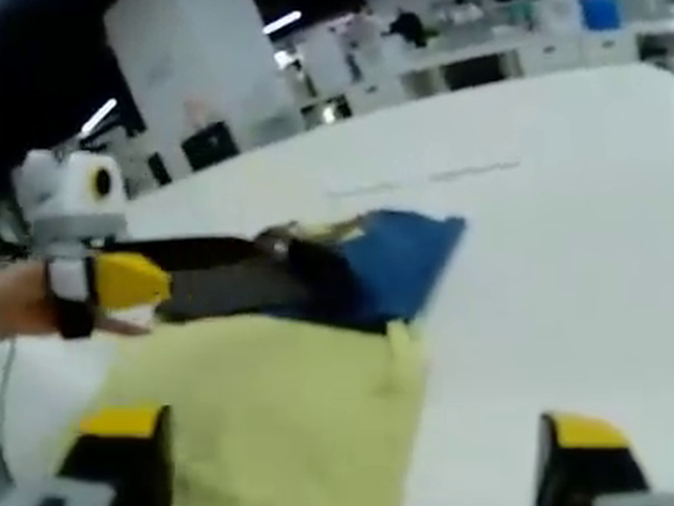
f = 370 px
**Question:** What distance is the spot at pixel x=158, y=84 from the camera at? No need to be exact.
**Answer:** 107 in

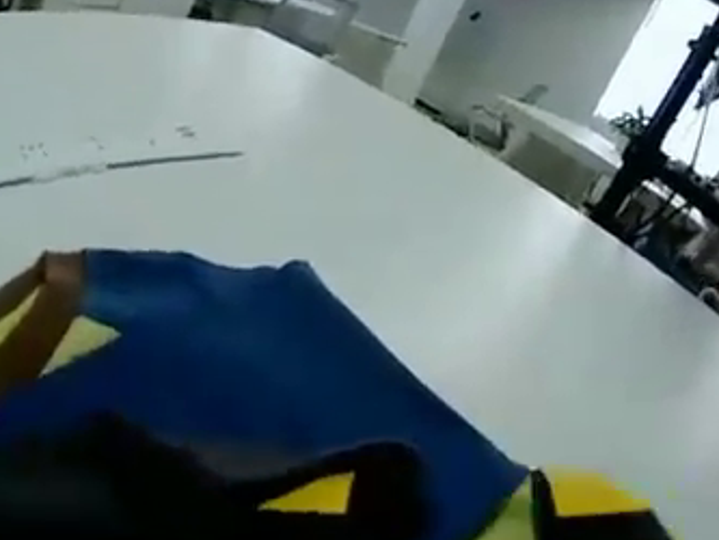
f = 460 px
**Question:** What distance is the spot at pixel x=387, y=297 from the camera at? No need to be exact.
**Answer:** 10 in

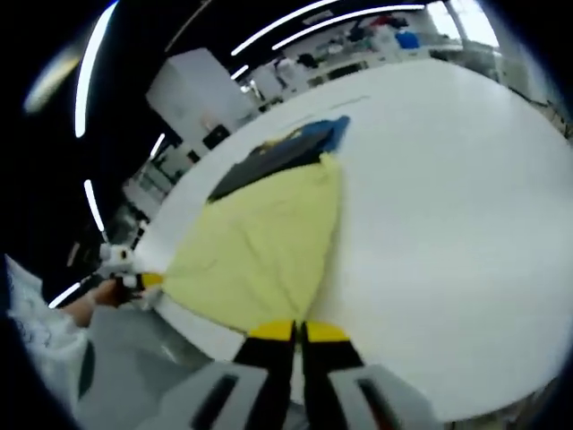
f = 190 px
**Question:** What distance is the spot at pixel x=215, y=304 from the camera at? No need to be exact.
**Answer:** 8 in

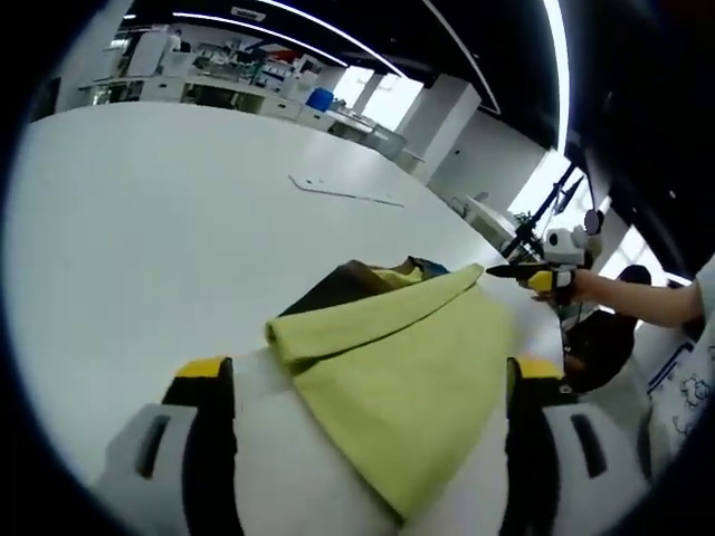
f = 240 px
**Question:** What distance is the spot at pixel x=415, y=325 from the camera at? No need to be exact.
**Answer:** 9 in

